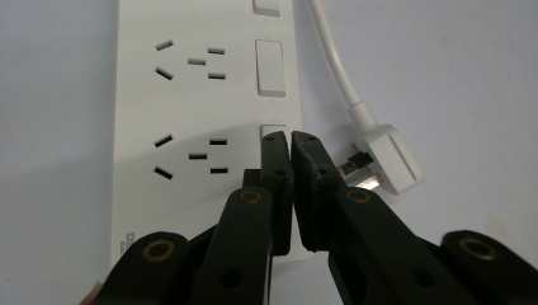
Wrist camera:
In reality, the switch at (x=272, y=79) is 13 millimetres wide.
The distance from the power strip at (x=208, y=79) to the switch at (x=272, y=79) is 30 millimetres.
